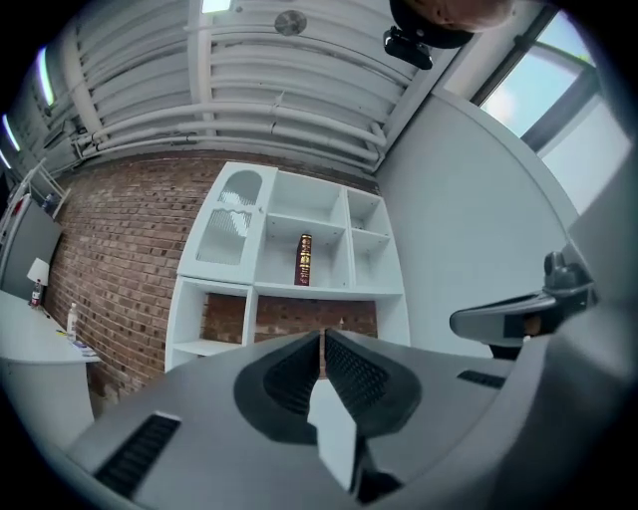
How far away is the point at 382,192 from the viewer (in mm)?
1471

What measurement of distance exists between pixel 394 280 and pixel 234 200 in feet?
2.92

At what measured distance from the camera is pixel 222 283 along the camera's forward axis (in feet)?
1.56

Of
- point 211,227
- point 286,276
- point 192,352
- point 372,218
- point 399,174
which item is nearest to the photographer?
point 192,352

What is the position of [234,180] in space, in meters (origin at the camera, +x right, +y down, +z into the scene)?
(-0.434, -0.382, 0.667)

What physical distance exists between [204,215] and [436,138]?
63.48 inches

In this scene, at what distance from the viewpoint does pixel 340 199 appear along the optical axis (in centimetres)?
87.3

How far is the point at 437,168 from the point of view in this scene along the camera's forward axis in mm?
854

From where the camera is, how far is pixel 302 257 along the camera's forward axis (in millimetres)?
689

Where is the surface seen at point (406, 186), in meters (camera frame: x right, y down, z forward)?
(0.762, -0.603, 1.154)

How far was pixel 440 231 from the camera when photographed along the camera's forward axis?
84.8 cm

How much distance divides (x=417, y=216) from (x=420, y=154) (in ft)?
1.82

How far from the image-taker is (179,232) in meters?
0.78

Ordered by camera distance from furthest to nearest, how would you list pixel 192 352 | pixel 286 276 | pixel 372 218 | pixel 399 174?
pixel 399 174 → pixel 372 218 → pixel 286 276 → pixel 192 352

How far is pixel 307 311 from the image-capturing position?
82.3 cm

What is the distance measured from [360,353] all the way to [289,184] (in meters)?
0.94

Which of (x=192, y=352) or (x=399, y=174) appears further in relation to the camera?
(x=399, y=174)

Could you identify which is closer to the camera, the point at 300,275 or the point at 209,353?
the point at 209,353

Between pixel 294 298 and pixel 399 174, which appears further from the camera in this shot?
pixel 399 174

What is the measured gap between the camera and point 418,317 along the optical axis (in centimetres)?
92.0

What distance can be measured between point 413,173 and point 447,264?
81.4cm

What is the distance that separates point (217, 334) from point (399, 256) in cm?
137.4

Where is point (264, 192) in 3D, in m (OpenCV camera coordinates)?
(-0.264, -0.300, 0.670)
